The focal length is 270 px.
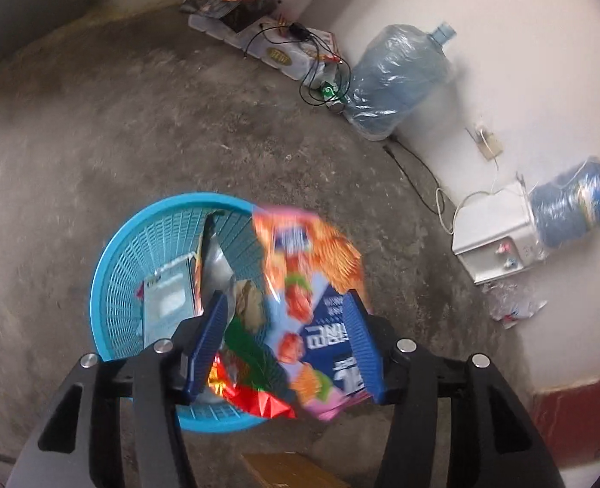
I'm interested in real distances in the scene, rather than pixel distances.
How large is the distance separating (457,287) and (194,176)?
3.132 ft

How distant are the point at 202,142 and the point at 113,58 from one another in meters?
0.404

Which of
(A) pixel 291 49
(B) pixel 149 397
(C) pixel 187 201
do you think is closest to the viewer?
(B) pixel 149 397

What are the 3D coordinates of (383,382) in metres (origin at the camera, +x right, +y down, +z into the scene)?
(0.025, 0.042, 0.068)

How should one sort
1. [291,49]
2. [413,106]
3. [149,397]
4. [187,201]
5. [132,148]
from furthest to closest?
[413,106] → [291,49] → [132,148] → [187,201] → [149,397]

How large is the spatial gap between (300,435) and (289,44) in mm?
1031

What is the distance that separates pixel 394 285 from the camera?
2.268 ft

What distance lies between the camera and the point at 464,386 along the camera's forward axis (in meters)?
0.063

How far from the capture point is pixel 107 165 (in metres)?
0.399

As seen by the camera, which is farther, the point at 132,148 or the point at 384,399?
the point at 132,148

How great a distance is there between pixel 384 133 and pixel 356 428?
903 mm

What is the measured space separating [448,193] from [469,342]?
0.652m

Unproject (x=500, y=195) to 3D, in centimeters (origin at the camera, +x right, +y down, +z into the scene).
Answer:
(81.2, -18.0, 82.9)

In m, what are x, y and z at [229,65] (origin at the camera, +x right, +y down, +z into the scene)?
(-0.202, -0.521, 0.625)

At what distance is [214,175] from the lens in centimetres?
51.6

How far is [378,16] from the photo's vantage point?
0.666 metres

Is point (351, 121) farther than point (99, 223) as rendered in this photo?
Yes

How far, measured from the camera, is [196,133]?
1.698 feet

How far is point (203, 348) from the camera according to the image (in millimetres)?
84

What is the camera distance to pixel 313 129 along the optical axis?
709 millimetres

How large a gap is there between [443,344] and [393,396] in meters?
0.875

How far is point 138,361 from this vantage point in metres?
0.065

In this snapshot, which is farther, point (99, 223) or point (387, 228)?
point (387, 228)
